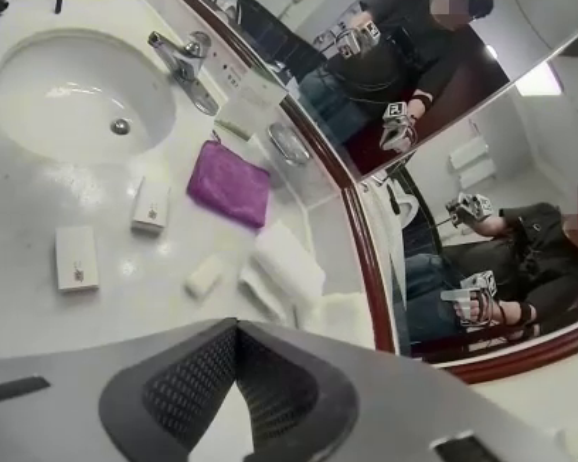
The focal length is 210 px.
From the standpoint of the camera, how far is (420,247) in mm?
2104

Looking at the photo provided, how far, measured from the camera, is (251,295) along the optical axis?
323 millimetres

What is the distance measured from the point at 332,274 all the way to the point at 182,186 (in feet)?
1.055

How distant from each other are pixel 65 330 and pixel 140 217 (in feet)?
0.498

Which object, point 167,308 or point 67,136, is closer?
point 167,308

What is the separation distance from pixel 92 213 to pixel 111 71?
17.18 inches

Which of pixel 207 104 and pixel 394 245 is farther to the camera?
pixel 394 245

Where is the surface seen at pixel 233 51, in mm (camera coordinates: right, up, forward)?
(-115, 433, 400)

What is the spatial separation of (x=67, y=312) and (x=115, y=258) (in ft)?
0.266

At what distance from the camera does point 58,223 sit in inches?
6.00

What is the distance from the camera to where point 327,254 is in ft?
1.471

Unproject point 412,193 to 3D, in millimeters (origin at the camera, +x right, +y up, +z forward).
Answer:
(1264, 353, 2083)

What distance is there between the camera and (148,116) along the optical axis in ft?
1.339

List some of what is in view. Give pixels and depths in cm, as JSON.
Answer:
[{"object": "metal soap dish", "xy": [282, 143], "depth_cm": 40.4}]

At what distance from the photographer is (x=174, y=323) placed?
22.5 centimetres

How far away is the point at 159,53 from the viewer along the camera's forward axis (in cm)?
35.2

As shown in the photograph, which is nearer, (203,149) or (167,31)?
(203,149)

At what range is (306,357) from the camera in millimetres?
71
